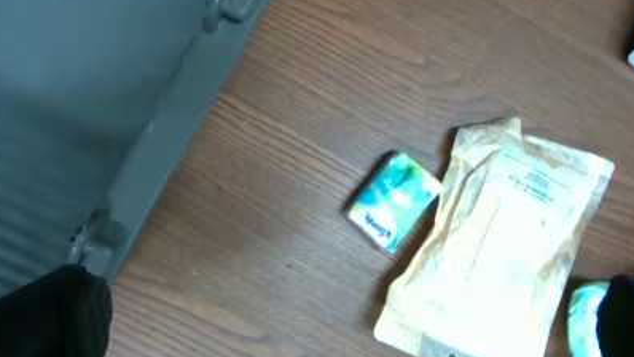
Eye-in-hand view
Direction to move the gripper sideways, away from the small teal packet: left.
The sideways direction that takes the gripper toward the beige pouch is right.
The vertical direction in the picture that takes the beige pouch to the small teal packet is up.
